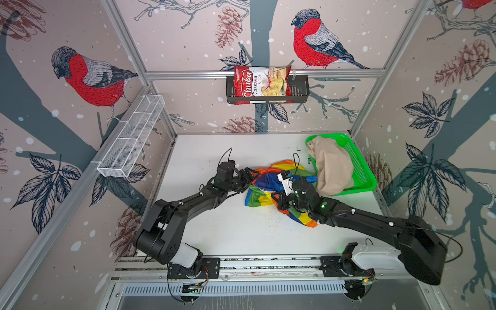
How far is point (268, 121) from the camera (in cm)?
123.5
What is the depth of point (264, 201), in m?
0.894
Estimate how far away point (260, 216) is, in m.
0.888
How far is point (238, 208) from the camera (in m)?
0.890
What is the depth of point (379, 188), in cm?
102.3
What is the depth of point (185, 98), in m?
1.104
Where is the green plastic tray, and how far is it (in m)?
(363, 179), 0.964 m
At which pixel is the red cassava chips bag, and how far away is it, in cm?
(259, 87), 91.1 cm
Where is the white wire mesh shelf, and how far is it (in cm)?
(131, 133), 81.0 cm
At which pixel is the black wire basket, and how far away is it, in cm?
(299, 85), 98.0 cm
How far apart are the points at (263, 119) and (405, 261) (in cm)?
95.7
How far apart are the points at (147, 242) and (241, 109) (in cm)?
87.9
